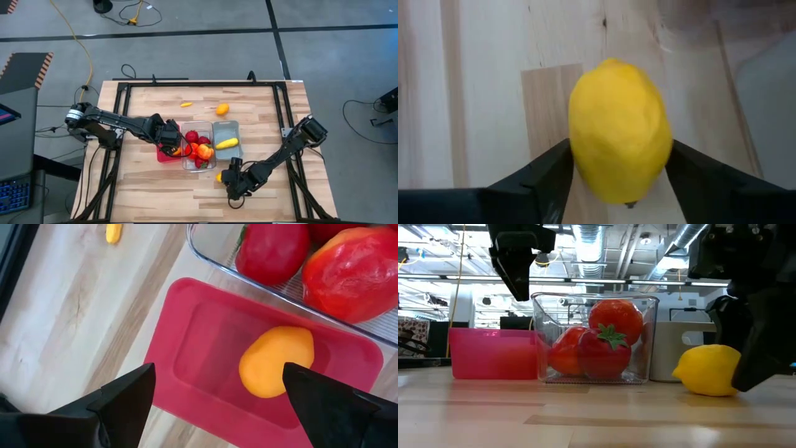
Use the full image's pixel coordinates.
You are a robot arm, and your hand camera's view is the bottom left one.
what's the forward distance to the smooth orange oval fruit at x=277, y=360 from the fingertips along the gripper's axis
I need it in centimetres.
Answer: 6.8
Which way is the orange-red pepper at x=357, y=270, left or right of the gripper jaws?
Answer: right
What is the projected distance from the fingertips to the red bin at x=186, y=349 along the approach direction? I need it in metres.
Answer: 0.141
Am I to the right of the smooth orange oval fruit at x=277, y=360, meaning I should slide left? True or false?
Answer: False
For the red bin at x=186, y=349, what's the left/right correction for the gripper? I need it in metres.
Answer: 0.030 left
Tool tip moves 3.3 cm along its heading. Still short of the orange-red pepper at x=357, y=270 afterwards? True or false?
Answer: True
